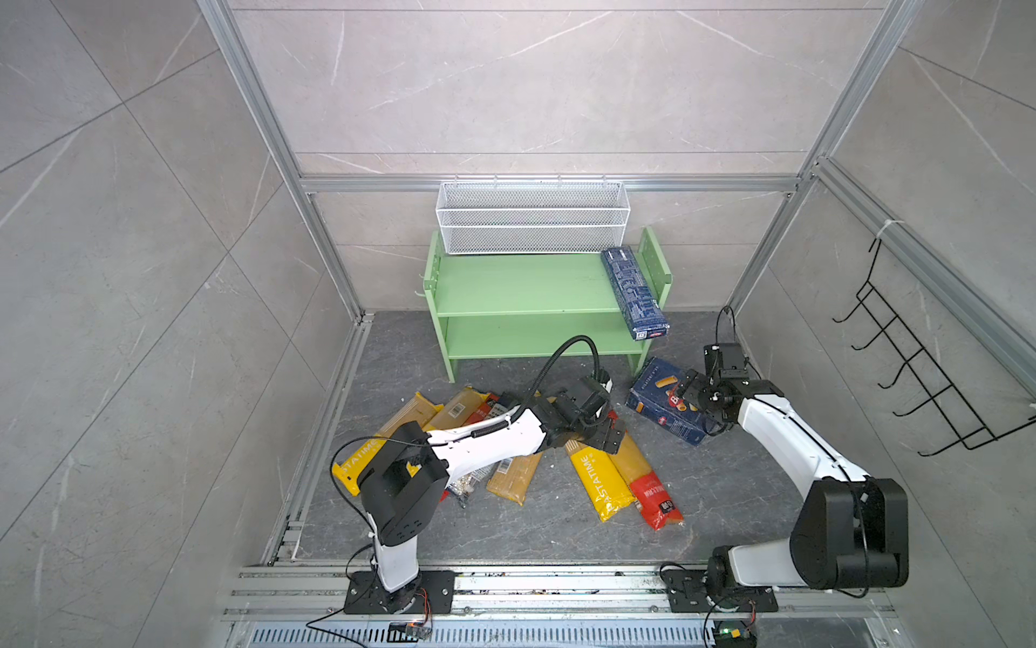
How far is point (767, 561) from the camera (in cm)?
56.6
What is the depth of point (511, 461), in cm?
88.9
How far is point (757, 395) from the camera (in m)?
0.60
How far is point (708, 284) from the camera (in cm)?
119.1
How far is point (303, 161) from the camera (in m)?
0.91
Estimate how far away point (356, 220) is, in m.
1.02
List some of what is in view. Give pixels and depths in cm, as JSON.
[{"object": "white wire mesh basket", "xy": [467, 224], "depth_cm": 101.9}]
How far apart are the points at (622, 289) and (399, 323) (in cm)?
69.4
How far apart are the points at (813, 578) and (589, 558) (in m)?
0.43
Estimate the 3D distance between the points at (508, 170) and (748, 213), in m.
0.62
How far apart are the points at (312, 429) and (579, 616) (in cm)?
78.0
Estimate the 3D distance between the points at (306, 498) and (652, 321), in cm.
85.0
